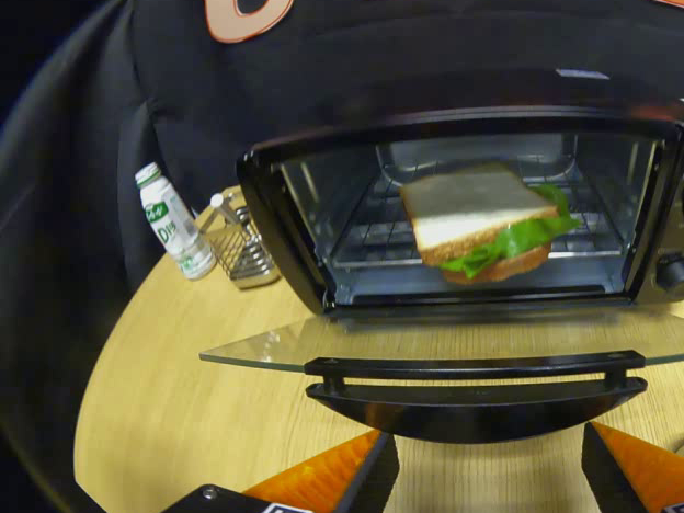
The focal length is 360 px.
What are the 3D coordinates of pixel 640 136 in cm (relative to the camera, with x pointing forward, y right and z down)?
(13.5, 15.1, -8.3)

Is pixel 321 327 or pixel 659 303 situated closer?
pixel 659 303

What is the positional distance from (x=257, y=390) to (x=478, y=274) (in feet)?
0.72

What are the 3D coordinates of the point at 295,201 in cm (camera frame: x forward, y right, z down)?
(24.8, -3.4, -4.3)

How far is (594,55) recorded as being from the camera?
414mm

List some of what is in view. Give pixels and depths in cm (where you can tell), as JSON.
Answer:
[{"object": "small white bottle", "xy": [175, 220]}, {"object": "wire basket", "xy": [243, 244]}, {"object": "toaster oven", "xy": [494, 207], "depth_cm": 22.4}, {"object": "wire rack", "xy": [371, 229]}]

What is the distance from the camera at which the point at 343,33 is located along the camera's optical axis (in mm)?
558

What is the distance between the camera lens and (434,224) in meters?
0.23

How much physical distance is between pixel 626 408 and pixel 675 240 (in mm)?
141

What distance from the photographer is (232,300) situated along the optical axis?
1.340 feet

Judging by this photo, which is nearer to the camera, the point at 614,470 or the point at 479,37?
the point at 614,470

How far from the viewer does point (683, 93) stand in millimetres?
369

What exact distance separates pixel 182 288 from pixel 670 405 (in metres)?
0.56

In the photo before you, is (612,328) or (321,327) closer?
(612,328)

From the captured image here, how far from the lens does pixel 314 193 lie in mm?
269

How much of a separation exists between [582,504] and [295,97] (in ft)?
2.69

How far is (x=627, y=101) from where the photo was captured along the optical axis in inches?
6.09

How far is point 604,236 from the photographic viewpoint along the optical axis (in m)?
0.23
